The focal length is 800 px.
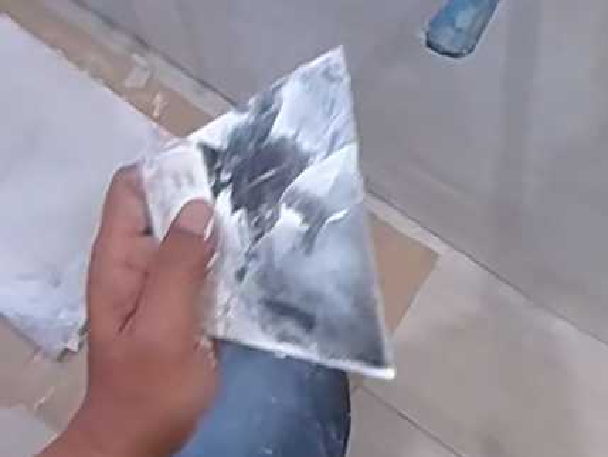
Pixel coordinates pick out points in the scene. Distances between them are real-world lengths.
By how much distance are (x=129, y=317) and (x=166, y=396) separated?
3.8 cm

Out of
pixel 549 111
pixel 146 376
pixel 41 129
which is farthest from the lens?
pixel 41 129

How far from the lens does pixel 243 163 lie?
0.351 metres

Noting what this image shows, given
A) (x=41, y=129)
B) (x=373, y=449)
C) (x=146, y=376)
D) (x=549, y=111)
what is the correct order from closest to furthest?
1. (x=146, y=376)
2. (x=549, y=111)
3. (x=373, y=449)
4. (x=41, y=129)

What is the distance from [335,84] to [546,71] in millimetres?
288

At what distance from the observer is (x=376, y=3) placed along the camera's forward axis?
62.6 cm

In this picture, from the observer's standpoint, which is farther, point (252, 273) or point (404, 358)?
point (404, 358)

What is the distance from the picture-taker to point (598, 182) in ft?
2.144

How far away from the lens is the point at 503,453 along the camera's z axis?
2.888 feet

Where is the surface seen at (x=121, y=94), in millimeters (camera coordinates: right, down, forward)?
(-229, -168, 993)

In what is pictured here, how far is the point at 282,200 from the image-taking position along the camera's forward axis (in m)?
0.351

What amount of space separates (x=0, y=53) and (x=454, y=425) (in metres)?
0.711

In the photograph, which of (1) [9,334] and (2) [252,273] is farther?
(1) [9,334]

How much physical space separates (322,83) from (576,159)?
14.72 inches

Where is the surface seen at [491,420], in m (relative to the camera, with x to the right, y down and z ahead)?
(0.206, 0.211, 0.890)

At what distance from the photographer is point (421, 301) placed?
0.919 meters

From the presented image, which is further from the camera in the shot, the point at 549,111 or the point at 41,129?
the point at 41,129

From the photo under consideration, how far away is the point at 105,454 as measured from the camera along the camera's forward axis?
0.336m

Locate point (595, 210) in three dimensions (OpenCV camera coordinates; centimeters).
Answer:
(24.3, -1.5, 67.6)

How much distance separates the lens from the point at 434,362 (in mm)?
905

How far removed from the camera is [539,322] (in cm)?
91.0

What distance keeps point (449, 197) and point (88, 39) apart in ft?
1.742

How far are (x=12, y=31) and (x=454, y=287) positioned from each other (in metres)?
0.636
